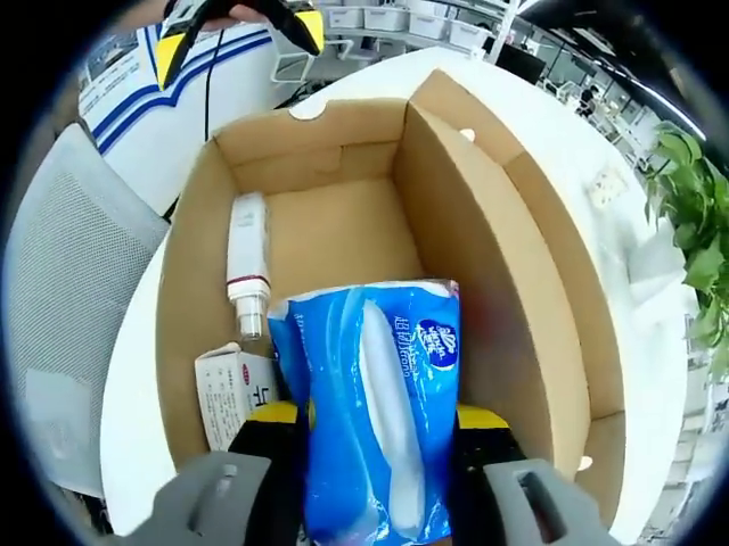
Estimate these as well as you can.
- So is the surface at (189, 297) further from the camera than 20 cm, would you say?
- no
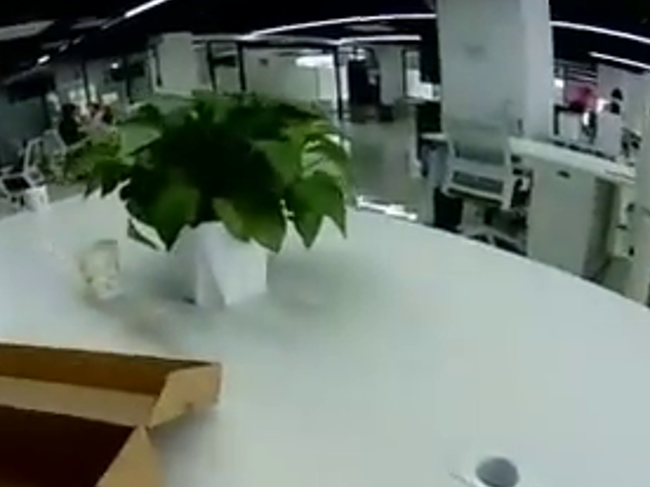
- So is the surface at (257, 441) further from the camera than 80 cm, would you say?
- no
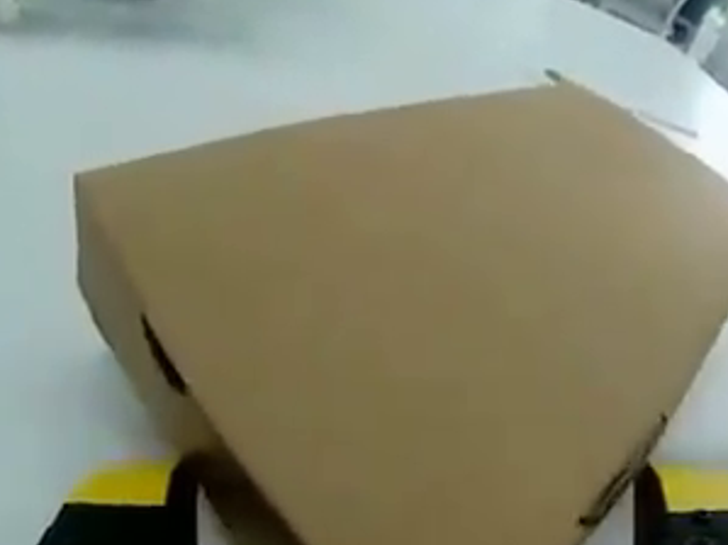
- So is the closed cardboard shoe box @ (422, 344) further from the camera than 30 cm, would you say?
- no
